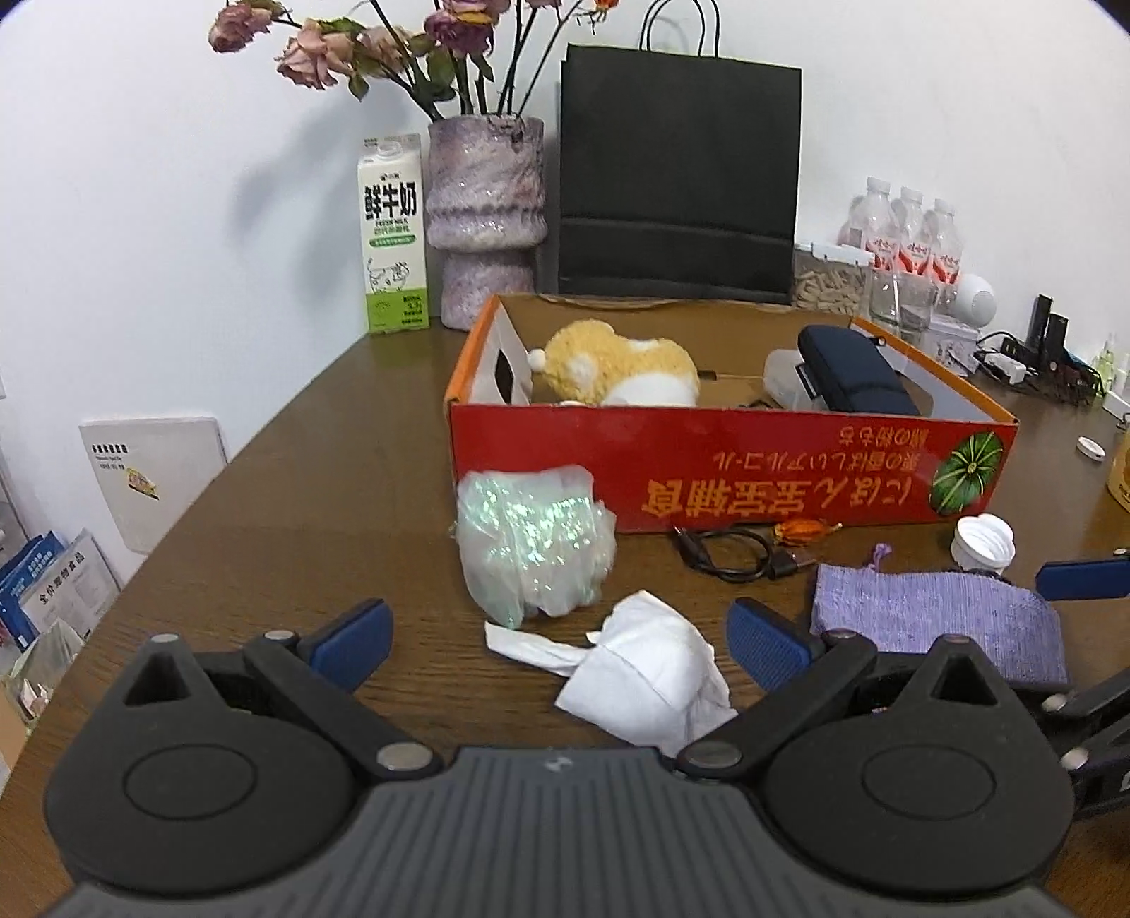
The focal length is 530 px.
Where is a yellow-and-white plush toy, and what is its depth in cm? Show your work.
Pixel: (615, 364)
Edges: (530, 362), (693, 364)
Apparent span = √((693 - 530)² + (364 - 362)²) = 163 px
Physical span ≈ 10.7 cm
Depth = focal length × physical span / apparent span = 530 × 10.7 / 163 = 34.8 cm
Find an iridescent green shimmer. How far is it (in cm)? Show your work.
Pixel: (530, 544)
Edges: (459, 553), (615, 543)
Apparent span = √((615 - 459)² + (553 - 543)²) = 156 px
Physical span ≈ 5.8 cm
Depth = focal length × physical span / apparent span = 530 × 5.8 / 156 = 19.7 cm
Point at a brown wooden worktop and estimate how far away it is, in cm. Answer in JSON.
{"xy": [297, 481], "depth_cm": 30.7}
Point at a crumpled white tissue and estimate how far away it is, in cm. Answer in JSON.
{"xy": [647, 671], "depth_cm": 16.1}
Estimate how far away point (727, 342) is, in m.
0.44
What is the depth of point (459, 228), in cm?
50.3
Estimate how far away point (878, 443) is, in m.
0.23
